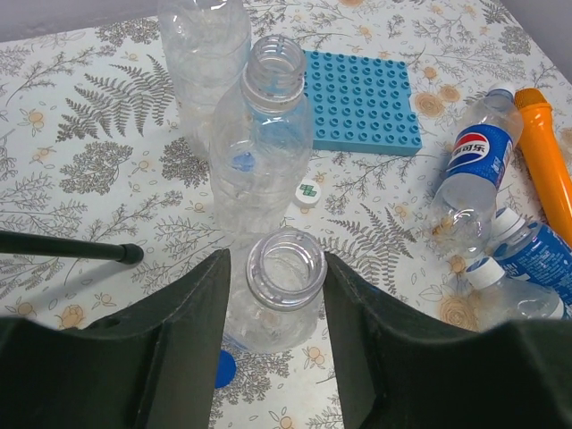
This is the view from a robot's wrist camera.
**Is the white cap seen at (485, 272) leftwards compared to the claw? Answer in JSON.**
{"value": false}

**Horizontally speaking, is the blue-labelled bottle seen at (531, 252) right of the tool tip? Answer in JSON.**
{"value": true}

**How far would my fingertips travel in a straight line to get to the blue cap seen at (227, 365), in inches? Answer in JSON.**
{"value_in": 7.1}

**How far back from the lens is the white cap seen at (485, 272), in inches? Answer in JSON.**
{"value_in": 12.7}

**How far must you still advance to be level with the blue-labelled bottle seen at (531, 252), in inches? Answer in JSON.**
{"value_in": 4.1}

